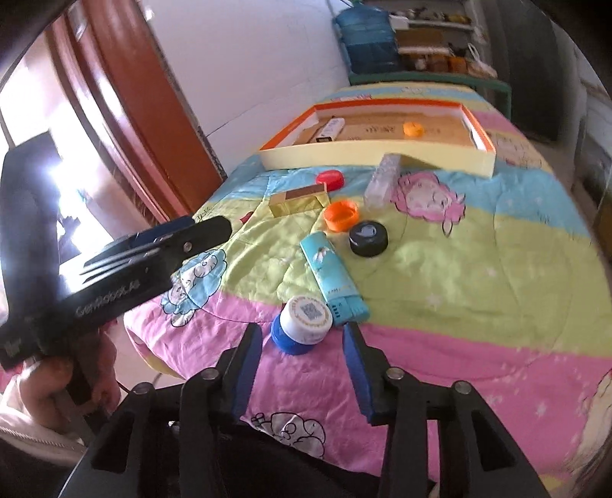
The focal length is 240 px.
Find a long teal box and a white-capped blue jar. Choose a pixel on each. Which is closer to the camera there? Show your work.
Long teal box: at (333, 276), depth ≈ 15.6 cm
White-capped blue jar: at (302, 324), depth ≈ 12.9 cm
Depths: 12.9 < 15.6
Answer: white-capped blue jar
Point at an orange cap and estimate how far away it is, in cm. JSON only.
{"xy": [341, 215], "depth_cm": 20.2}
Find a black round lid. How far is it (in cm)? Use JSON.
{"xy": [369, 238], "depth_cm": 16.5}
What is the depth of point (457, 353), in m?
0.108
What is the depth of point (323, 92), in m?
0.626
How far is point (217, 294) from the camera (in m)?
0.193
